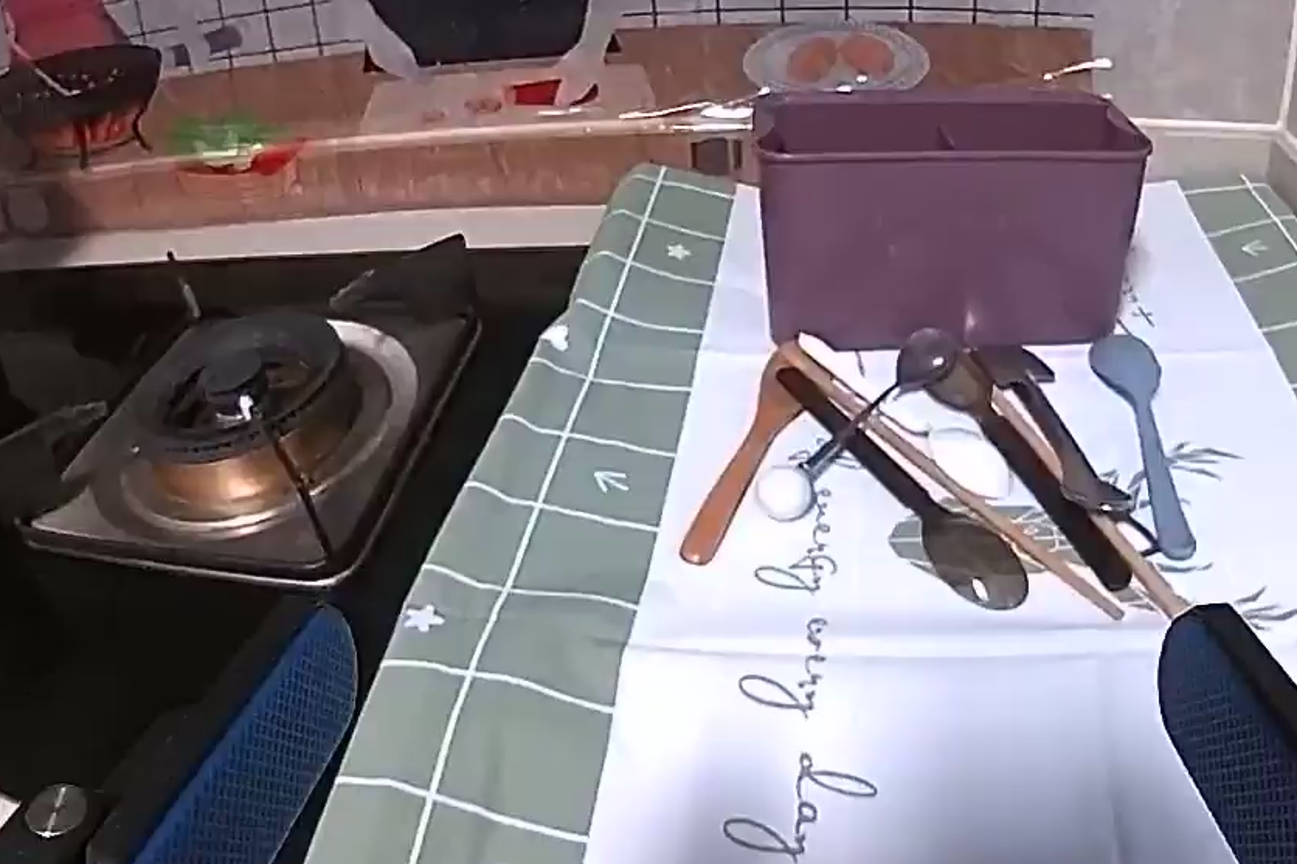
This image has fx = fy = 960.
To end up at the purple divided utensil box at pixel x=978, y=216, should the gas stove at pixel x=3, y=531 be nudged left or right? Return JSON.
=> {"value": "right"}
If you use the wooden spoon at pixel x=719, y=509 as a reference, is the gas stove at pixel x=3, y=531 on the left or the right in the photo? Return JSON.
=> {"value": "left"}
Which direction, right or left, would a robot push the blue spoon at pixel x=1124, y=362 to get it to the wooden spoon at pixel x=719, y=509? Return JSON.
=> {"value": "left"}
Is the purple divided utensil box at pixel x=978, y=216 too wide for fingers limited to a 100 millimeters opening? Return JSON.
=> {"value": true}
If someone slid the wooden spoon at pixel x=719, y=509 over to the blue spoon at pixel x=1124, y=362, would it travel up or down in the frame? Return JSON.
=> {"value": "up"}
